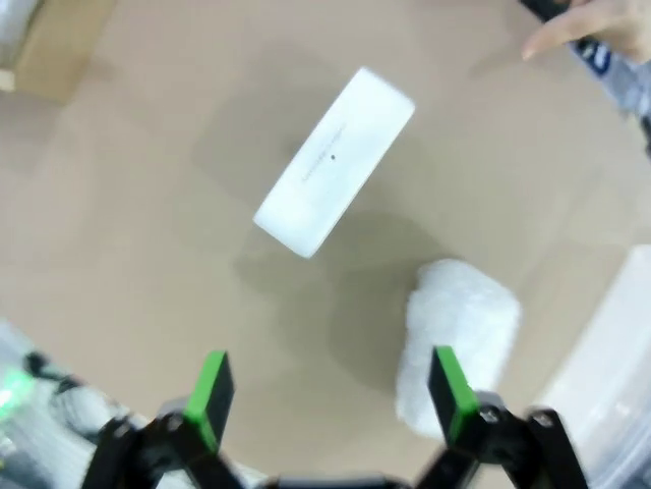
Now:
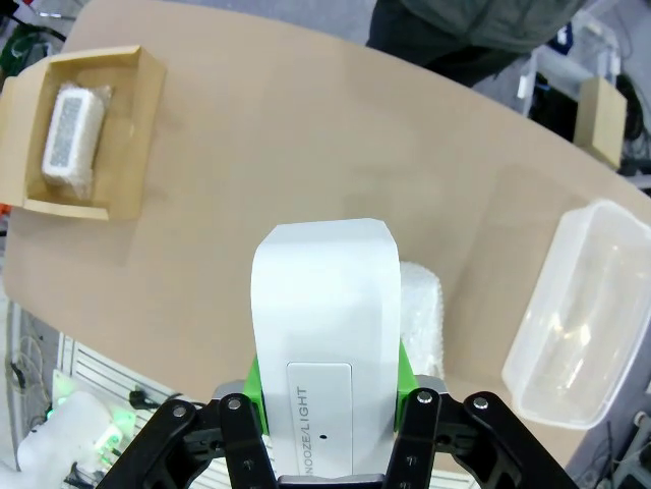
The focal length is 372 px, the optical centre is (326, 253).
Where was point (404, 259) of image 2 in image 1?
[455, 255]
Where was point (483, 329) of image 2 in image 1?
[518, 368]
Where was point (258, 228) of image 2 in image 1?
[249, 154]
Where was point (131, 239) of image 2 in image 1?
[50, 135]
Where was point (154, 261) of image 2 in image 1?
[73, 174]
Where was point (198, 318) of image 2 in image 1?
[123, 278]
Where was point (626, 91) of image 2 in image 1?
[646, 133]
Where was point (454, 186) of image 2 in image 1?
[539, 172]
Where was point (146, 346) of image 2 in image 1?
[43, 303]
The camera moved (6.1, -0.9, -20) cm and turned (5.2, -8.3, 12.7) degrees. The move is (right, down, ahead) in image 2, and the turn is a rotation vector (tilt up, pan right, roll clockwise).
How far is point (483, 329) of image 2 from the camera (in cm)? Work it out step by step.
Same point in image 1: (518, 368)
Lens distortion: too large to triangulate
Estimated depth ≈ 52.8 cm
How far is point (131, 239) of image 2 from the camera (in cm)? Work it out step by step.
Same point in image 1: (50, 135)
Lens distortion: too large to triangulate
Estimated depth ≈ 51.7 cm
